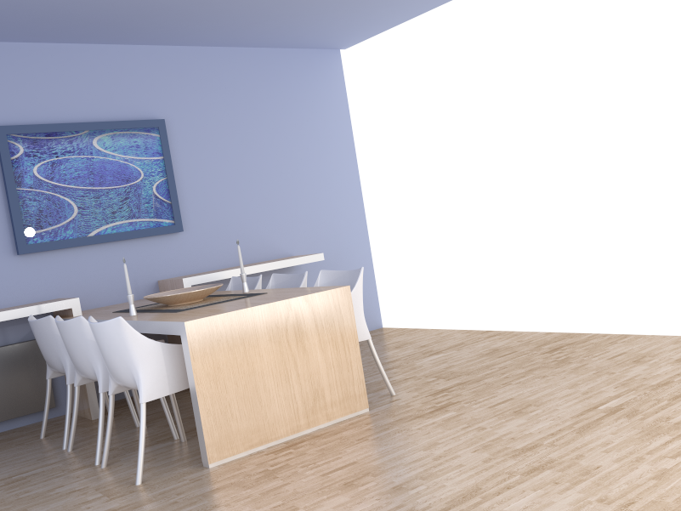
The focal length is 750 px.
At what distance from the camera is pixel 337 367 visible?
13.5 feet

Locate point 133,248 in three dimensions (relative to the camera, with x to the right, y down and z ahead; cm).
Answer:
(-161, -5, 589)

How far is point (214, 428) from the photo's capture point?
3655 mm

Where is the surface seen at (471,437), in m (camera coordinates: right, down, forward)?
(0.60, 0.84, 3.45)

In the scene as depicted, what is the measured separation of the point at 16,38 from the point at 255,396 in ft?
10.9

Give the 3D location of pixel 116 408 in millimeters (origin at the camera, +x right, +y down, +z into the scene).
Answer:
(-1612, 1100, 5446)

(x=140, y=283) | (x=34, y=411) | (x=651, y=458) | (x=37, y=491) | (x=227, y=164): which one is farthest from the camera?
(x=227, y=164)

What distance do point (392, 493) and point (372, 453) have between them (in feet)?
1.77

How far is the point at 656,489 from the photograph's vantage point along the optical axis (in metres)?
2.55

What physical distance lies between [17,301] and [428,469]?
353cm

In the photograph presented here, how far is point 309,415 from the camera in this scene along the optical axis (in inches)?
157

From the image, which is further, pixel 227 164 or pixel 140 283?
pixel 227 164

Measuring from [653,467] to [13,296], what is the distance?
4.36 meters

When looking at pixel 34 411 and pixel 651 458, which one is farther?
pixel 34 411

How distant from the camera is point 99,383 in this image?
408 cm

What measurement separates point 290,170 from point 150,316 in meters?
2.90

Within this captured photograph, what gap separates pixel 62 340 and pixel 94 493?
1.29 meters

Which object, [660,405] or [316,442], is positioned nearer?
[660,405]

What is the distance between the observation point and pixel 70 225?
18.2 feet

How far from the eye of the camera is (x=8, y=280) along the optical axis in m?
5.35

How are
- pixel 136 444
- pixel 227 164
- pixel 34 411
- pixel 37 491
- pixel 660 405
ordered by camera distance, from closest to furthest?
pixel 660 405, pixel 37 491, pixel 136 444, pixel 34 411, pixel 227 164

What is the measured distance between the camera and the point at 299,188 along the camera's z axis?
6842 mm

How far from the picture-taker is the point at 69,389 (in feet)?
14.9
